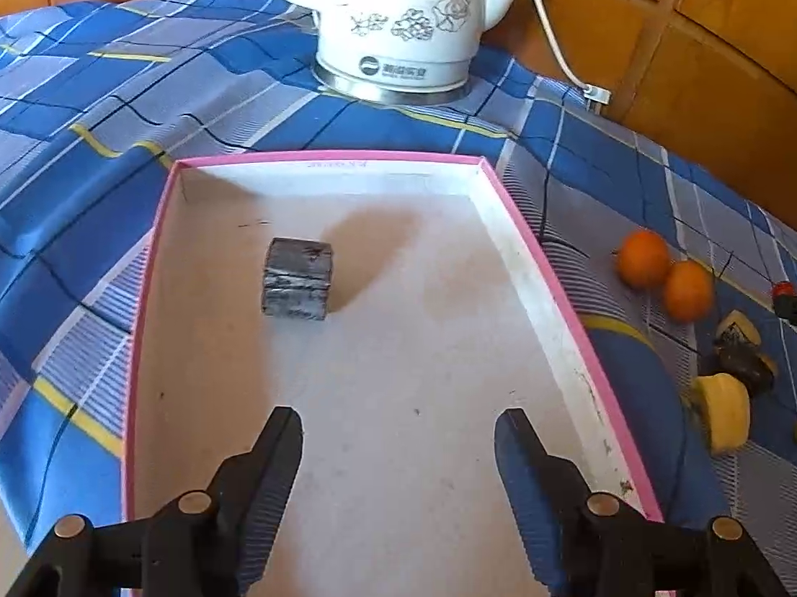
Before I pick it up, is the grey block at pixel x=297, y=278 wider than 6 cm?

No.

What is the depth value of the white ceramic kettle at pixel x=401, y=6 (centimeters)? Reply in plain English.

From where the picture was taken, the white ceramic kettle at pixel x=401, y=6 is about 29.3 cm away.

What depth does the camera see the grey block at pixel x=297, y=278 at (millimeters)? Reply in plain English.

The distance between the lens and the grey block at pixel x=297, y=278 is 178 mm.

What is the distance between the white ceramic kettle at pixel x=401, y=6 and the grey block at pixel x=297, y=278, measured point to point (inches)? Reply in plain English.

The grey block at pixel x=297, y=278 lies at a distance from the white ceramic kettle at pixel x=401, y=6 of about 10.0 in.

